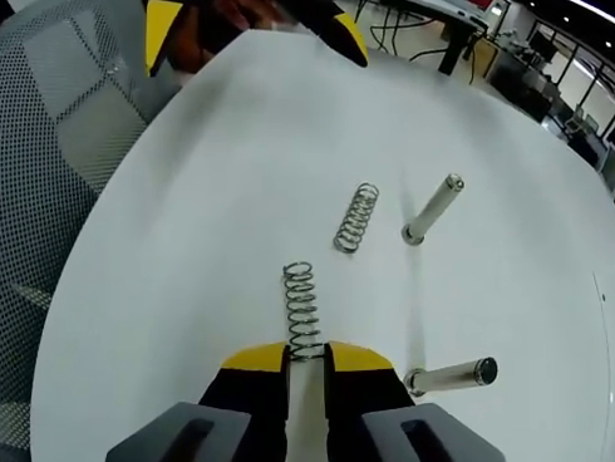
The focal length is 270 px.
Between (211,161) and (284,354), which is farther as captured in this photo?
(211,161)

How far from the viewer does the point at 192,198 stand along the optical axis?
0.536 feet

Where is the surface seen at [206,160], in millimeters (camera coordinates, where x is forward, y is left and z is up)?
(185, 75, 53)

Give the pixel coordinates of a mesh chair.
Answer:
[49, 119]

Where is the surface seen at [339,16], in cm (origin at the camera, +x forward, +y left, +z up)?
(16.0, -2.7, 16.9)

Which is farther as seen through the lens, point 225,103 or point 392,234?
point 225,103

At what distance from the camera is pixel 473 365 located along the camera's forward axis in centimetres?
8.0

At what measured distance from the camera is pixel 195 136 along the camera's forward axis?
0.199m

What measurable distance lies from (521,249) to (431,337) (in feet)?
0.484

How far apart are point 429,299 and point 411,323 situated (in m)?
0.022

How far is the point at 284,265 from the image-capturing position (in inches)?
5.83

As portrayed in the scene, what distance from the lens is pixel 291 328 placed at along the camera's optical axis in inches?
5.07

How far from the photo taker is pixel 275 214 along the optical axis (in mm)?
167

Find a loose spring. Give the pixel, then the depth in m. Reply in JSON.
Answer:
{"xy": [357, 217], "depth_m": 0.166}

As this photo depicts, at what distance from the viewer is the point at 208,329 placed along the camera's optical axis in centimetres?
12.1

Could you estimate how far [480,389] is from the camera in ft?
0.389

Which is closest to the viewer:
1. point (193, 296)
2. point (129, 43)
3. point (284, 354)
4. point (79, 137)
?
point (284, 354)

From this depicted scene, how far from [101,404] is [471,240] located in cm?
26.8

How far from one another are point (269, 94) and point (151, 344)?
250 mm
